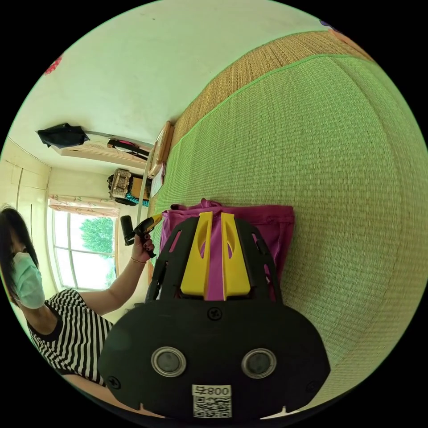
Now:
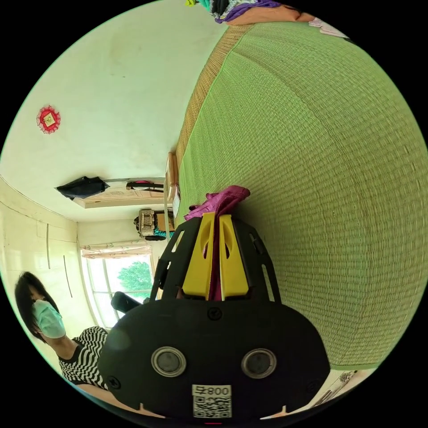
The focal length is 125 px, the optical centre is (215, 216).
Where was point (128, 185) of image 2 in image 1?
[110, 143]
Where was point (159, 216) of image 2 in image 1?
[135, 180]
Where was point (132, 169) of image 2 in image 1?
[120, 127]
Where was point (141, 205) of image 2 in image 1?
[120, 165]
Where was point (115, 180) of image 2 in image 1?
[98, 134]
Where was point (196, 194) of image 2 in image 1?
[185, 200]
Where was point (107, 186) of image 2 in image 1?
[87, 138]
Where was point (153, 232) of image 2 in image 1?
[125, 196]
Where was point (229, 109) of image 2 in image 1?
[290, 134]
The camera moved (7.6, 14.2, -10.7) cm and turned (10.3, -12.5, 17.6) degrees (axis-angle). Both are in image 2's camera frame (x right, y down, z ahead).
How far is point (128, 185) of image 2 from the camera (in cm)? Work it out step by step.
Match in image 1: (110, 143)
Lens distortion: too large to triangulate
Depth ≈ 130.3 cm
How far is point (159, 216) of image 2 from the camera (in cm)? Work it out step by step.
Match in image 1: (135, 180)
Lens distortion: too large to triangulate
Depth ≈ 255.2 cm
